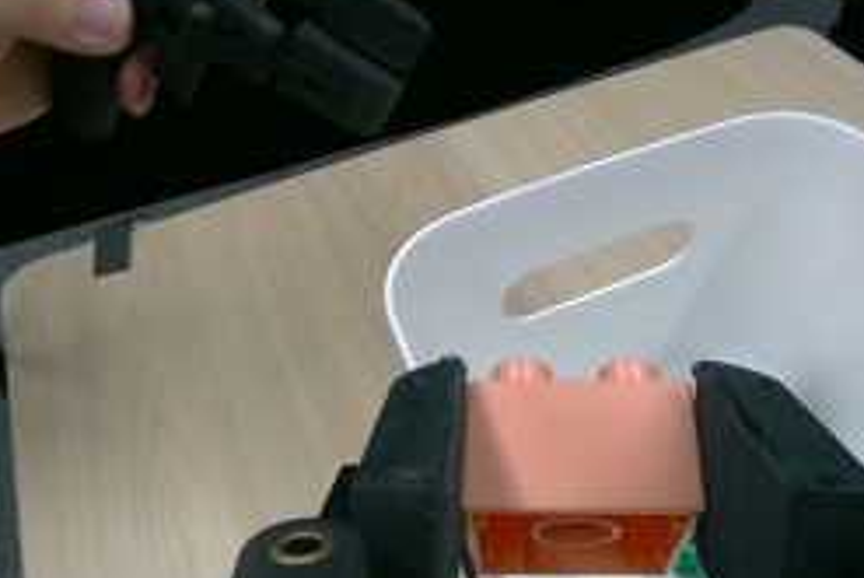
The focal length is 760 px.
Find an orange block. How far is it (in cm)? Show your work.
Location: (582, 492)
Edges: (582, 380), (582, 572)
Span in pixels = 572 − 380 = 192 px
Real span ≈ 2.6 cm
Depth = focal length × real span / span in pixels = 760 × 2.6 / 192 = 10.3 cm
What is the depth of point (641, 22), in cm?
108.9
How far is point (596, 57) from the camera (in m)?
1.085
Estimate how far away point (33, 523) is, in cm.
35.2
